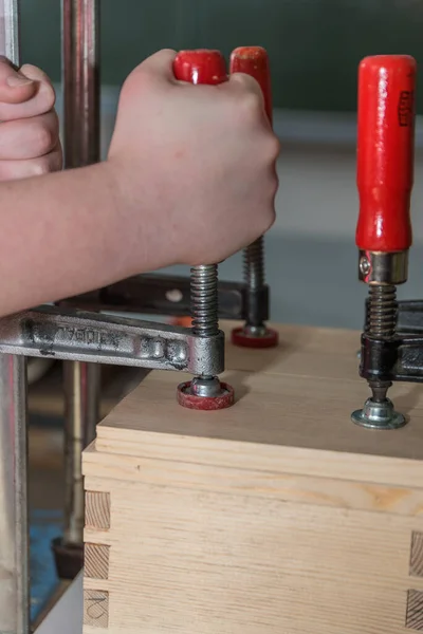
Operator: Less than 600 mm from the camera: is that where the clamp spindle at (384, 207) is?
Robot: Nope.
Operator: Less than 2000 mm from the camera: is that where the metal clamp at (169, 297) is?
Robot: Yep.
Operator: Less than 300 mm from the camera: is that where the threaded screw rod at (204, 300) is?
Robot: Nope.
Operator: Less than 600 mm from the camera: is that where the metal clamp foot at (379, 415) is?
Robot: Nope.
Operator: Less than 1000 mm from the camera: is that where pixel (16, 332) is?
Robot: Yep.
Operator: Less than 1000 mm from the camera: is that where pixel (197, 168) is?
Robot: Yep.
